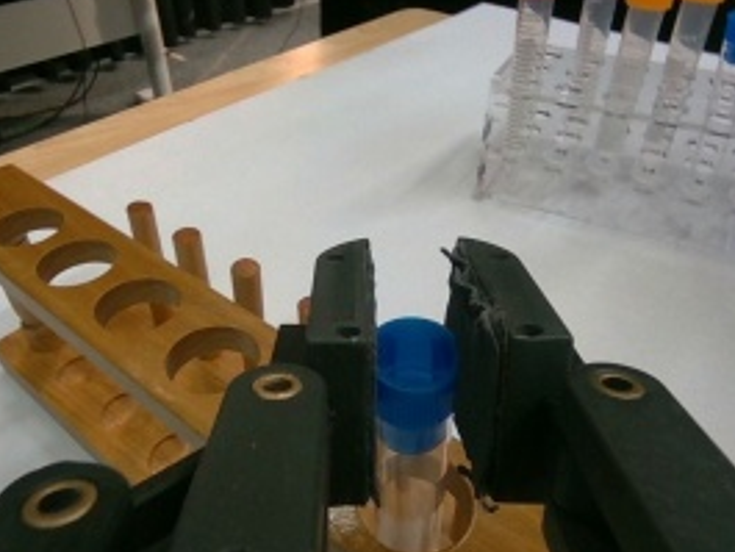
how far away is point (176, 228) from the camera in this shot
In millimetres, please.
335
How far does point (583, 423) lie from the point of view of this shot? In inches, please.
2.7
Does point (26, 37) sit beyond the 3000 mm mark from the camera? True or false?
False
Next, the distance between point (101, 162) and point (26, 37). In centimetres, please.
142.4
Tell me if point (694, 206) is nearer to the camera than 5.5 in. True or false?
False
